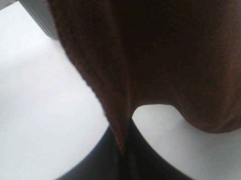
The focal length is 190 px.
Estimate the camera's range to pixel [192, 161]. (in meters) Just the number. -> 0.18
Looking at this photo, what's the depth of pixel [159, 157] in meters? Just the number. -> 0.08
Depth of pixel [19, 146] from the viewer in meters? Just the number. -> 0.22
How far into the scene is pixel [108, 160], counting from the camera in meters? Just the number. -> 0.07
